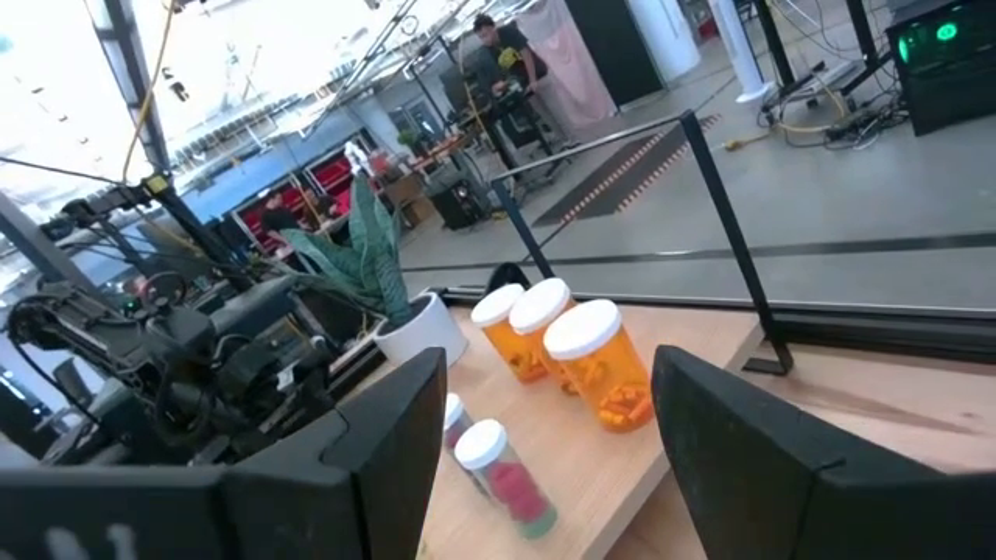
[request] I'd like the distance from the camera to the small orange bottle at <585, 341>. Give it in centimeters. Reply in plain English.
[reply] Relative to the camera, the small orange bottle at <585, 341> sits at a depth of 26.9 cm.
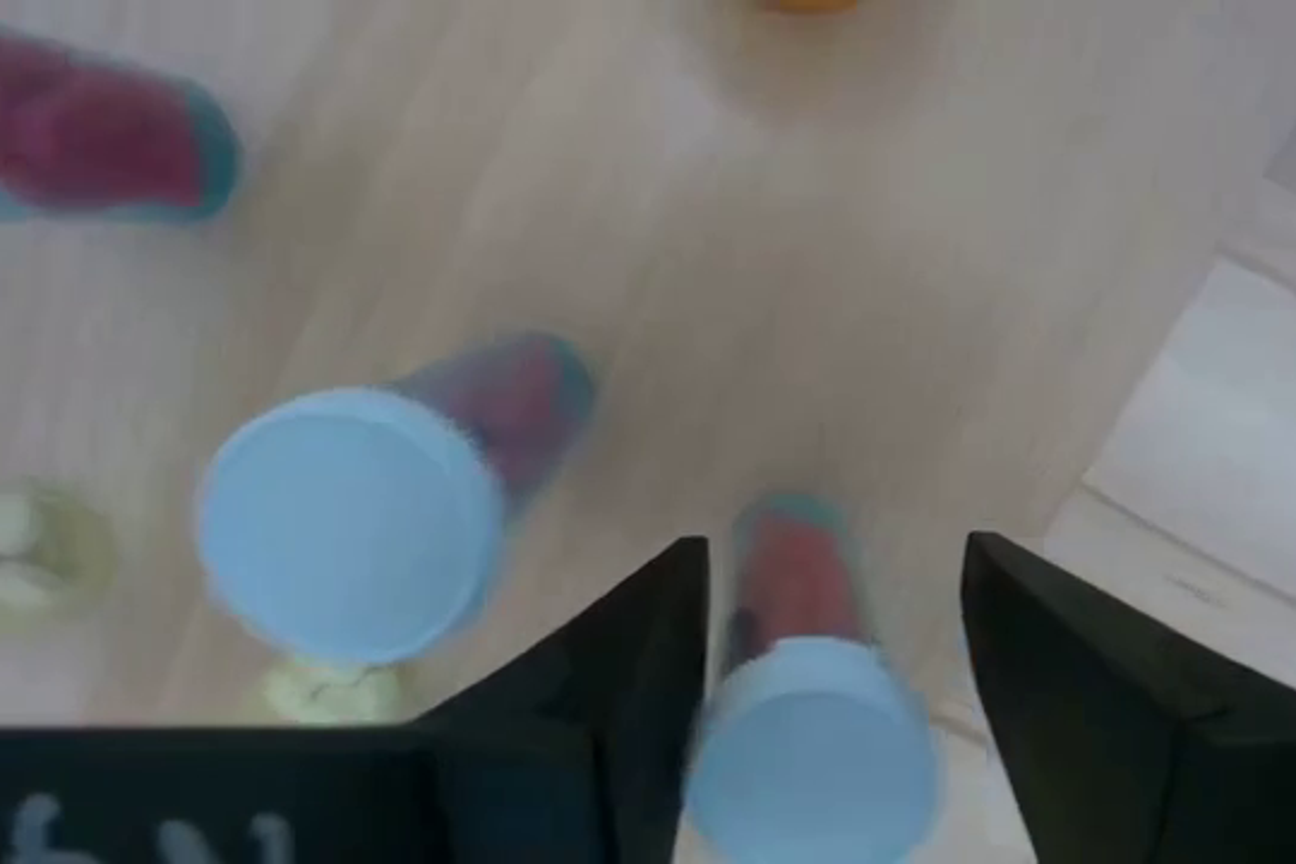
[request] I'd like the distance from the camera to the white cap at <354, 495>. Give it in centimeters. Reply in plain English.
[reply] Relative to the camera, the white cap at <354, 495> sits at a depth of 7.0 cm.
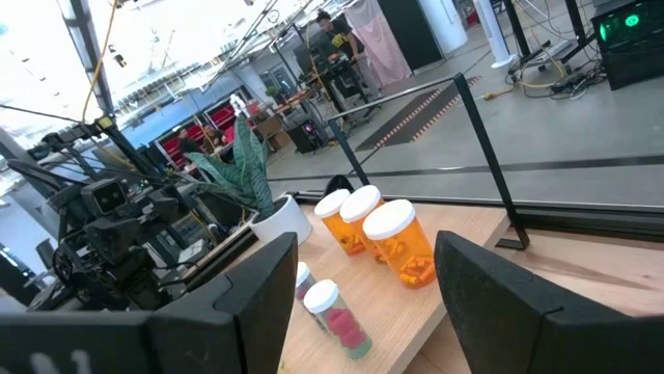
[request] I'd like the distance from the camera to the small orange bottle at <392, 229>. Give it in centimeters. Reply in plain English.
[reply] Relative to the camera, the small orange bottle at <392, 229> sits at a depth of 26.7 cm.
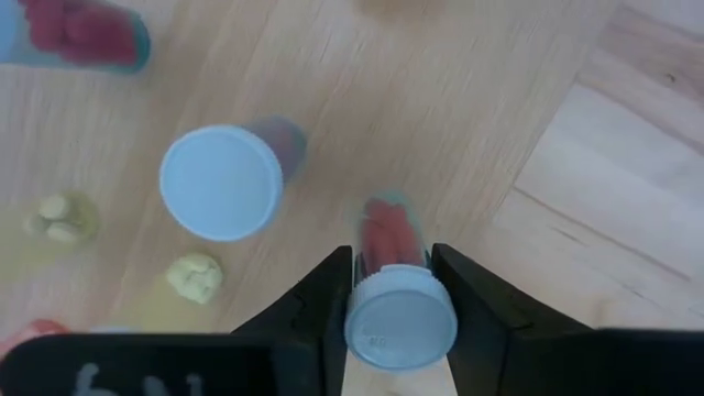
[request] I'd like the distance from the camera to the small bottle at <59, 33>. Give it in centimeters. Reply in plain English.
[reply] Relative to the camera, the small bottle at <59, 33> sits at a depth of 9.2 cm.
